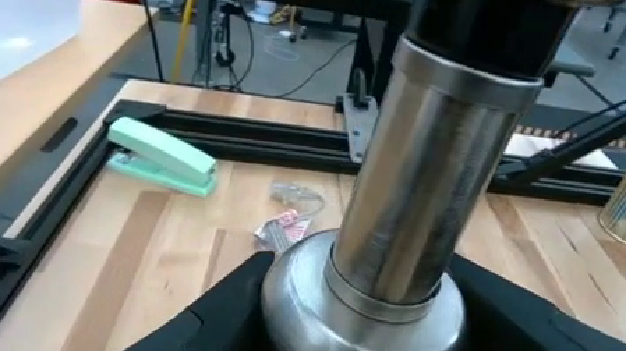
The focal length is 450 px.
<question>Find the depth of point (165, 301).
A. 38 cm B. 20 cm</question>
<answer>A. 38 cm</answer>
<question>What's the distance from my viewpoint to point (554, 170)?
A. 58 cm B. 41 cm C. 29 cm</question>
<answer>A. 58 cm</answer>
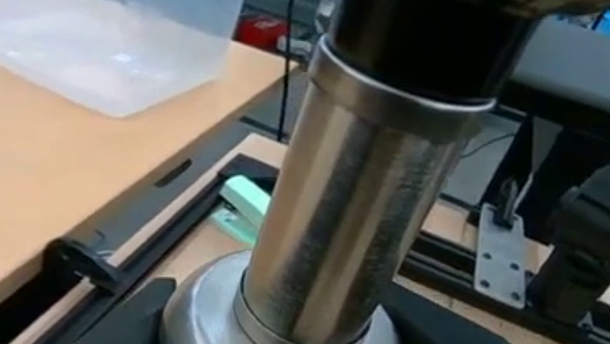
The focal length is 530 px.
<question>Find the depth of point (391, 341).
A. 3 cm B. 5 cm C. 9 cm D. 1 cm</question>
<answer>C. 9 cm</answer>
<question>What's the distance from my viewpoint to point (49, 143)?
A. 115 cm B. 58 cm C. 227 cm</question>
<answer>B. 58 cm</answer>
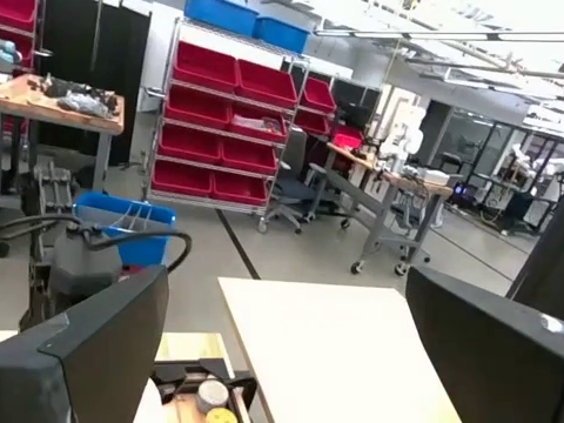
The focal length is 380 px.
<question>Find the depth of point (455, 55).
A. 301 cm B. 582 cm</question>
<answer>B. 582 cm</answer>
<question>What's the distance from my viewpoint to point (254, 275)?
A. 153 cm B. 301 cm C. 78 cm</question>
<answer>B. 301 cm</answer>
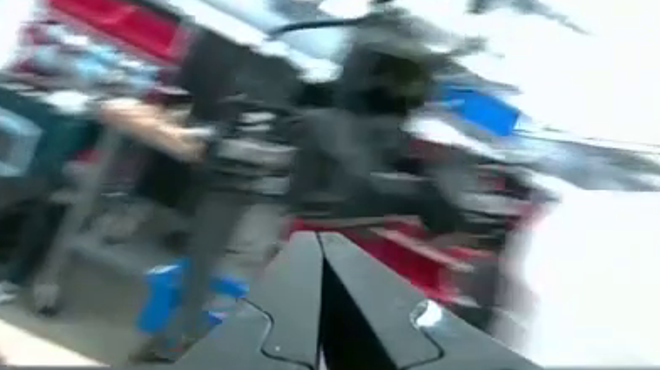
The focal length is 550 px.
<question>Find the depth of point (95, 132).
A. 239 cm B. 487 cm</question>
<answer>A. 239 cm</answer>
<question>What's the distance from my viewpoint to point (24, 256)?
A. 230 cm B. 362 cm C. 146 cm</question>
<answer>A. 230 cm</answer>
